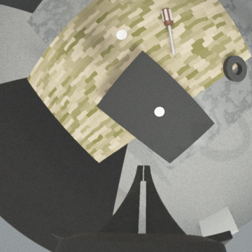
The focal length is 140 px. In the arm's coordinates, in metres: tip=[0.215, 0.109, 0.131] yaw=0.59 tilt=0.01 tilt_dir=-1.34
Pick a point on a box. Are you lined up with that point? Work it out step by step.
Box: at (142, 103)
Where the gripper would land: (145, 109)
Gap right in the image ≈ -0.006 m
Gap up in the image ≈ 0.012 m
Image right, in the arm's axes = (cos(yaw), sin(yaw)) = (cos(0.59), sin(0.59)) = (0.831, 0.556)
Image up, in the arm's axes = (-sin(yaw), cos(yaw)) = (-0.556, 0.831)
Move = gap right × image right + gap up × image up = -0.006 × (0.831, 0.556) + 0.012 × (-0.556, 0.831) = (-0.012, 0.007) m
New position = tip + move = (0.215, 0.109) + (-0.012, 0.007) = (0.203, 0.116) m
Distance to move = √((-0.012)² + 0.007²) = 0.014 m
Lined up (within 0.02 m)? 0.014 < 0.02, so yes
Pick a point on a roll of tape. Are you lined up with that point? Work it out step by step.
Roll of tape: at (240, 68)
Where the gripper would land: (145, 109)
Gap right in the image ≈ 0.240 m
Gap up in the image ≈ 0.112 m
Image right, in the arm's axes = (cos(yaw), sin(yaw)) = (cos(0.59), sin(0.59)) = (0.831, 0.556)
Image up, in the arm's axes = (-sin(yaw), cos(yaw)) = (-0.556, 0.831)
Move = gap right × image right + gap up × image up = 0.240 × (0.831, 0.556) + 0.112 × (-0.556, 0.831) = (0.137, 0.227) m
New position = tip + move = (0.215, 0.109) + (0.137, 0.227) = (0.352, 0.336) m
Distance to move = √(0.137² + 0.227²) = 0.265 m
Lined up (within 0.02 m)? 0.265 ≥ 0.02, so no
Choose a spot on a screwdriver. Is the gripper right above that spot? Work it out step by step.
Screwdriver: at (168, 23)
Where the gripper would land: (145, 109)
Gap right in the image ≈ 0.045 m
Gap up in the image ≈ 0.186 m
Image right, in the arm's axes = (cos(yaw), sin(yaw)) = (cos(0.59), sin(0.59)) = (0.831, 0.556)
Image up, in the arm's axes = (-sin(yaw), cos(yaw)) = (-0.556, 0.831)
Move = gap right × image right + gap up × image up = 0.045 × (0.831, 0.556) + 0.186 × (-0.556, 0.831) = (-0.066, 0.180) m
New position = tip + move = (0.215, 0.109) + (-0.066, 0.180) = (0.149, 0.289) m
Distance to move = √((-0.066)² + 0.180²) = 0.192 m
Lined up (within 0.02 m)? 0.192 ≥ 0.02, so no
